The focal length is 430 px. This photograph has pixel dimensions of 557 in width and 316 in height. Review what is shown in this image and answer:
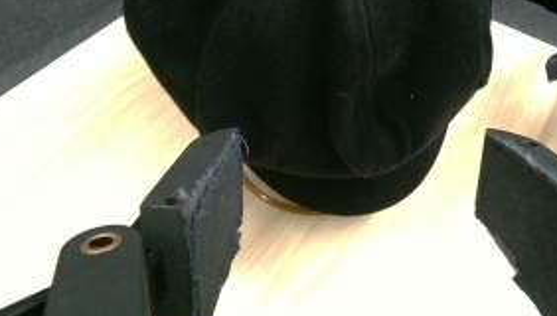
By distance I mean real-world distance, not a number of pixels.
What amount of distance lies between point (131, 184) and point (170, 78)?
0.570ft

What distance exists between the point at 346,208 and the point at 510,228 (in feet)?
0.753

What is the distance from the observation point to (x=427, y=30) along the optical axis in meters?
0.186

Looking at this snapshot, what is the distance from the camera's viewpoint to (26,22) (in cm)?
146.3

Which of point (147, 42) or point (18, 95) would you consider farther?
point (18, 95)

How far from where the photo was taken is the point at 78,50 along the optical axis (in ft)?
1.544

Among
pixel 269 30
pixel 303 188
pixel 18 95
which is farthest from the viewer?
pixel 18 95

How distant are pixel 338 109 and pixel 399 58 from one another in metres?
0.037

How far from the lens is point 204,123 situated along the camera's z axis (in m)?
0.224

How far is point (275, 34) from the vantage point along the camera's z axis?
18.5 centimetres

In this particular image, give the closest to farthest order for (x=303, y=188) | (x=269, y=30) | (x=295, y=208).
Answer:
(x=269, y=30), (x=303, y=188), (x=295, y=208)

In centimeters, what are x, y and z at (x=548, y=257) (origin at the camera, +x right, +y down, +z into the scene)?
(4.9, 1.8, 7.4)

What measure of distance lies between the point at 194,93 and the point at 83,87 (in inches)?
10.38

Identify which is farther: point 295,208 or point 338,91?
point 295,208

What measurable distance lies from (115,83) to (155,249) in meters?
0.405

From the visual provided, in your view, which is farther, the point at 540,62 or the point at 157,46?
the point at 540,62

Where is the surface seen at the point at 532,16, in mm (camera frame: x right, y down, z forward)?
(851, -473, 1328)

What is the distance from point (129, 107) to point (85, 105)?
4.1 cm

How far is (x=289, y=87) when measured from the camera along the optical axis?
0.651 ft

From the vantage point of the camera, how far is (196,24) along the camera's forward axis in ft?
0.670

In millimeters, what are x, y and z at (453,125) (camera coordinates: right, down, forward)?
(173, -32, 408)

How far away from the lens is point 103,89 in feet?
1.436

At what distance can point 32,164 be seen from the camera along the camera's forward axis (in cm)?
39.1
